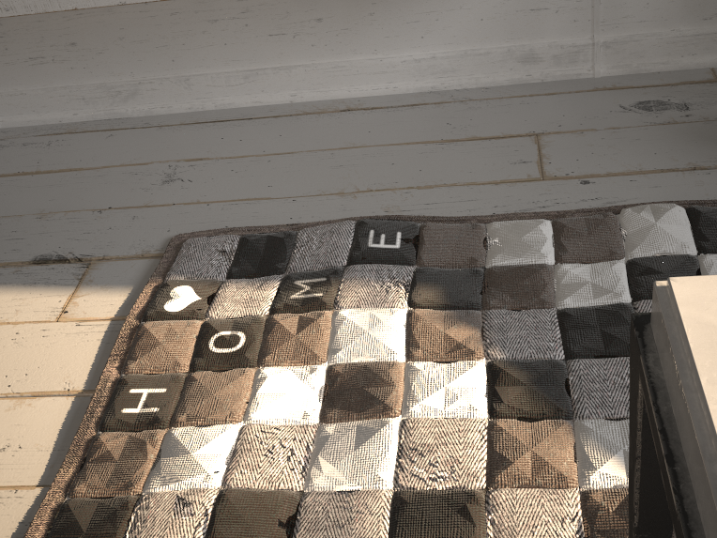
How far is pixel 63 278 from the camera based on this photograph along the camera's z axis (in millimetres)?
1453

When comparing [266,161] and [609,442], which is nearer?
[609,442]

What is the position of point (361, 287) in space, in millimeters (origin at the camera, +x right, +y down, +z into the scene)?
(5, 28, 1265)

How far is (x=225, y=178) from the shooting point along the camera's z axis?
1.63m

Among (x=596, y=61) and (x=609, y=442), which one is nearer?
(x=609, y=442)

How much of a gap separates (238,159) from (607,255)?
782 mm

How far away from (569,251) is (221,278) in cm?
56

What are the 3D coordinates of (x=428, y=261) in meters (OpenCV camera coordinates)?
(0.11, -0.01, 1.30)

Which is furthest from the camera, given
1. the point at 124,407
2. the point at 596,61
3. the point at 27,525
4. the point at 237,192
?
the point at 596,61

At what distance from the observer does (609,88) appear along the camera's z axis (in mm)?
1679

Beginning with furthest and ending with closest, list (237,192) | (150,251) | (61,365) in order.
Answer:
(237,192)
(150,251)
(61,365)

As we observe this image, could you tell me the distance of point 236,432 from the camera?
3.58 feet

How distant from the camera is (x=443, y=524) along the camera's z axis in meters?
0.94

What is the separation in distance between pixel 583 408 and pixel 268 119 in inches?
40.4

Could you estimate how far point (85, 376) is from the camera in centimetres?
125

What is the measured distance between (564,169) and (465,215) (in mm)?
214

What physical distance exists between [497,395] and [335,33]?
98cm

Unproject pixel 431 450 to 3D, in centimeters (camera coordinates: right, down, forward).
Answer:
(9, 22, 101)

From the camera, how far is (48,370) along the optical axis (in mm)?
1269

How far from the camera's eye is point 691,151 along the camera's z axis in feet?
4.78

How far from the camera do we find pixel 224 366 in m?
1.19

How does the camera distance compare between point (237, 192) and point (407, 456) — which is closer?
point (407, 456)

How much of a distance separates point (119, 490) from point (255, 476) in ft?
0.56
